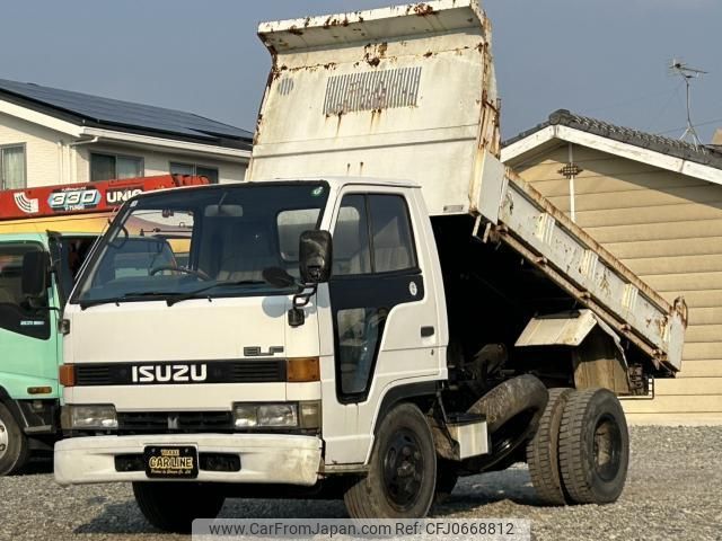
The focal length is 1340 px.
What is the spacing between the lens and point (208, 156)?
1023 inches

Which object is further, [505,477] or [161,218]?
[505,477]

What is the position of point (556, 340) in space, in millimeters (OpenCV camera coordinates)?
(1515, 546, 10383)

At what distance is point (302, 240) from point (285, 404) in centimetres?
94

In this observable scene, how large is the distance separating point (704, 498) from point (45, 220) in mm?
9071

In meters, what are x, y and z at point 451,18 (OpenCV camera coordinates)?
(0.65, -1.82, 9.66)

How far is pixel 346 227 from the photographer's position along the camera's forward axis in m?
8.31

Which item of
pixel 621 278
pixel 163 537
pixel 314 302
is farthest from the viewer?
pixel 621 278

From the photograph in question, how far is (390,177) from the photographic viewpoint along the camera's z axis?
965cm

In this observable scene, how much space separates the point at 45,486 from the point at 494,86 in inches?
234

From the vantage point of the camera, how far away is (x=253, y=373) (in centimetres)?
771

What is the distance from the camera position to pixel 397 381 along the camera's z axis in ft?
27.3

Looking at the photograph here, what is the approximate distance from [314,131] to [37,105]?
1526 centimetres

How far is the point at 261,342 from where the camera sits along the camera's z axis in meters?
7.68

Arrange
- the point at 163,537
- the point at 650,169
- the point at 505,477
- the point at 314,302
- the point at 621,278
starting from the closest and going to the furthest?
1. the point at 314,302
2. the point at 163,537
3. the point at 621,278
4. the point at 505,477
5. the point at 650,169

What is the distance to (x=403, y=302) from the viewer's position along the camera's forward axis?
8.48 metres

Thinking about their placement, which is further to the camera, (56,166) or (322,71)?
(56,166)

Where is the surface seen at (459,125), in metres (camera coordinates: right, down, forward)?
(0.70, -1.03, 9.50)

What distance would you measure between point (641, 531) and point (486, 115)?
3.07m

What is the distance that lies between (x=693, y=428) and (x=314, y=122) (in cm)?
1032

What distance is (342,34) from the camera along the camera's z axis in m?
10.1

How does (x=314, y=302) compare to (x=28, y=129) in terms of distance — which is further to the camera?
(x=28, y=129)

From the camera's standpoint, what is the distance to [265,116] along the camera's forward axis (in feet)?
33.9
